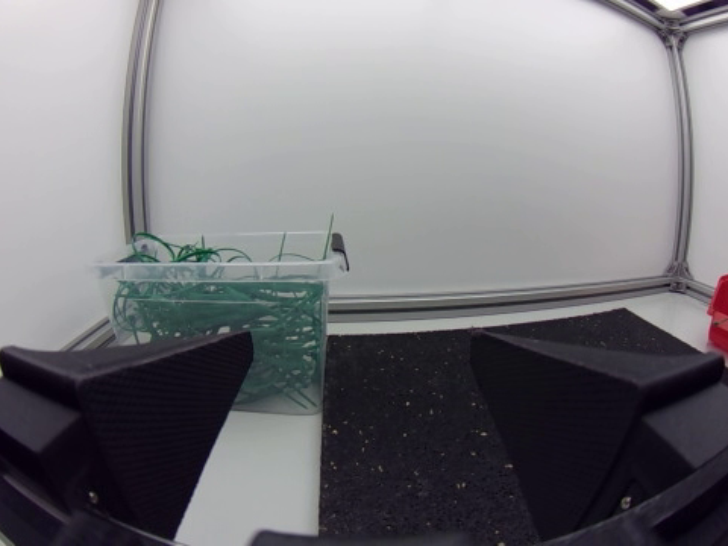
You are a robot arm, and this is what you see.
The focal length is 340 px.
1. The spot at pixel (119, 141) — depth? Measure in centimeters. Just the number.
47.9
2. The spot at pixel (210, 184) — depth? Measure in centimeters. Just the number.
57.2
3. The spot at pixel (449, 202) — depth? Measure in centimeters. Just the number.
61.9
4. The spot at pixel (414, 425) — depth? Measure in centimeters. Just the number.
31.9
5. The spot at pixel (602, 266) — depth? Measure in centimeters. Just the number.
68.8
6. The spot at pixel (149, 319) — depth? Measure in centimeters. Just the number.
29.9
